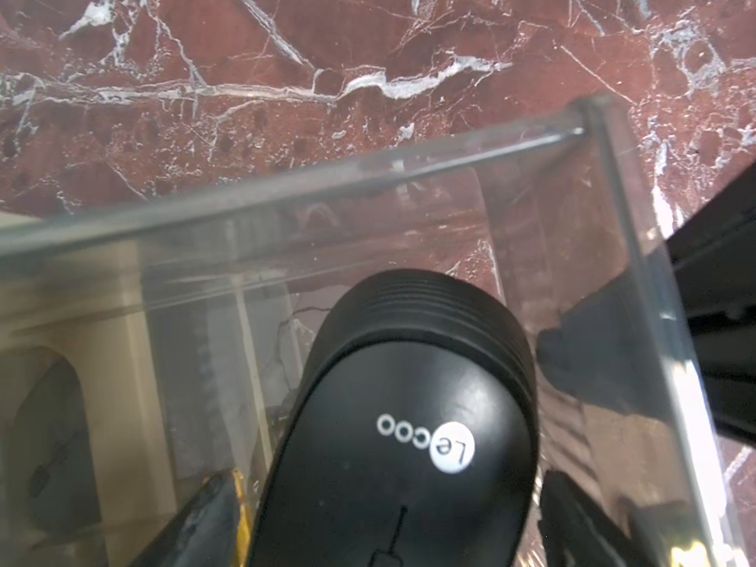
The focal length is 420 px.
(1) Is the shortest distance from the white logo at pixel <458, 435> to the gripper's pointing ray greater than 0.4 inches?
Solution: Yes.
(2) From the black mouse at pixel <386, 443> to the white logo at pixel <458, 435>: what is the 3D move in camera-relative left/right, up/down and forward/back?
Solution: 0.6 inches to the right; 0.1 inches up; 0.0 inches back.
